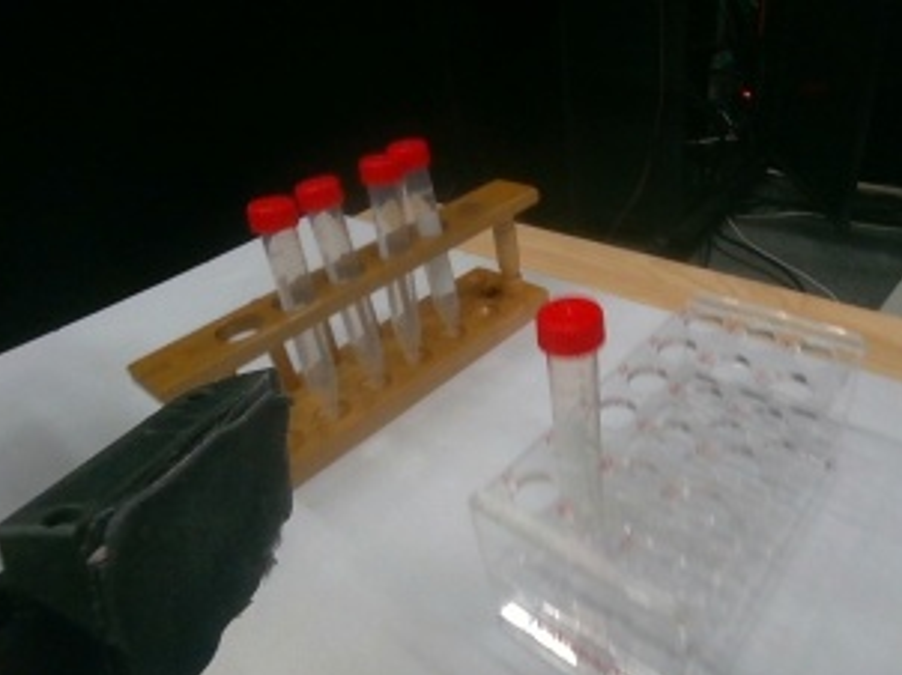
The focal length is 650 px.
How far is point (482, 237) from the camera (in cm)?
59.6
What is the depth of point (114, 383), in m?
0.423
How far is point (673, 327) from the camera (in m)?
0.289
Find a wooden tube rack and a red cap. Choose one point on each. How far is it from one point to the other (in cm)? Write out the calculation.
Wooden tube rack: pixel (249, 336), depth ≈ 30.2 cm
Red cap: pixel (571, 318), depth ≈ 19.5 cm
Offset in the image plane ≈ 14.4 cm
Depth offset = 30.2 − 19.5 = 10.7 cm
Total distance = √(offset in the image plane² + depth offset²) = √(14.4² + 10.7²) = 17.9 cm
